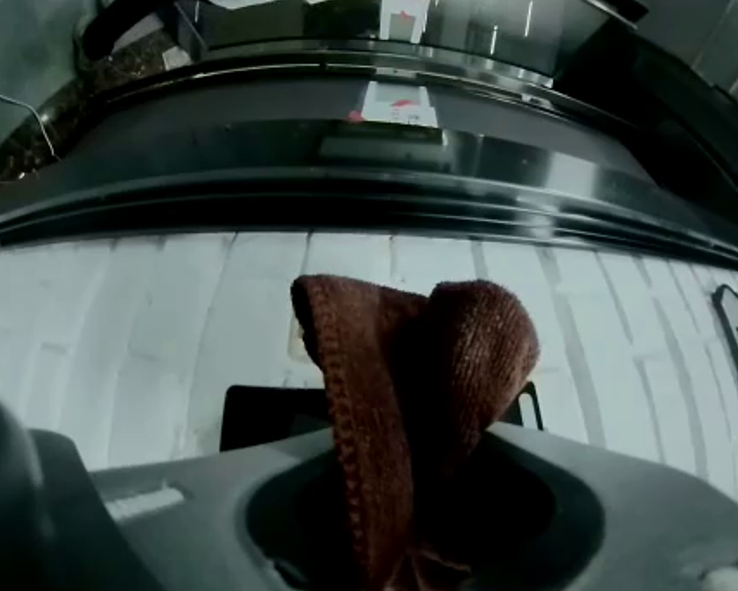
[INFO] distance from camera to pixel (488,417): 6.9 cm.
[INFO] more distant of the cloth near (417,387) / pixel (557,133): Pixel (557,133).
[INFO] lens-to-pixel (464,315) distance: 7.3 cm.
[INFO] pixel (436,97) z distance from camera: 74.7 cm.
[INFO] true distance pixel (557,133) to the cloth near (417,387): 106.9 cm.
[INFO] viewer distance to pixel (460,69): 73.4 cm.
